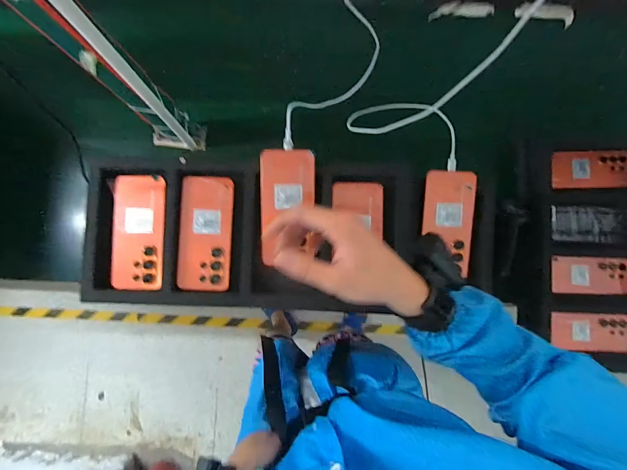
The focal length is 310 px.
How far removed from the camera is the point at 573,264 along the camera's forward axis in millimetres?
653

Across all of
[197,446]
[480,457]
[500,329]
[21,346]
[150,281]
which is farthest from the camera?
[21,346]

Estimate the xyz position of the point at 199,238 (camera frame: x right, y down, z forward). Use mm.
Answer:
(-173, 6, 477)

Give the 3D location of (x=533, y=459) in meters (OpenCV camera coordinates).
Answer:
(0.176, 0.180, 0.251)

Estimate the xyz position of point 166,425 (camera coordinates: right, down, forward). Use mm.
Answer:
(-652, 844, 1390)

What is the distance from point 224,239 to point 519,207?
646mm

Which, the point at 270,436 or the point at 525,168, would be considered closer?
the point at 270,436

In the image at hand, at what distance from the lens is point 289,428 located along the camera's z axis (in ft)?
1.597

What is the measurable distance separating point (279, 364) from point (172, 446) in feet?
3.709

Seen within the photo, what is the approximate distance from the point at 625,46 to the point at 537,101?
0.488ft

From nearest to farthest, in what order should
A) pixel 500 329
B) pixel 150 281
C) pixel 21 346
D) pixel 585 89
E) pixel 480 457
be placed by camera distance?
pixel 480 457 → pixel 500 329 → pixel 150 281 → pixel 585 89 → pixel 21 346

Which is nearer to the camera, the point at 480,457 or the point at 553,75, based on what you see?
the point at 480,457

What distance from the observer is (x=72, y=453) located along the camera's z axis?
1.345m

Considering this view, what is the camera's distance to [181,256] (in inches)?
18.87

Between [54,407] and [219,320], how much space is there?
33.65 inches

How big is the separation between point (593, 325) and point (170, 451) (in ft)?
5.219

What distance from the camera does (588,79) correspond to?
2.060 feet

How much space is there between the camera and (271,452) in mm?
462

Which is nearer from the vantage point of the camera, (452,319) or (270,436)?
(452,319)

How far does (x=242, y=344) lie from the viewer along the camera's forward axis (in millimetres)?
1401

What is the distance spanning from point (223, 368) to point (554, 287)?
1.278 metres

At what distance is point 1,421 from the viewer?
1.410 meters

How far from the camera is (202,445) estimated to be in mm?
1333
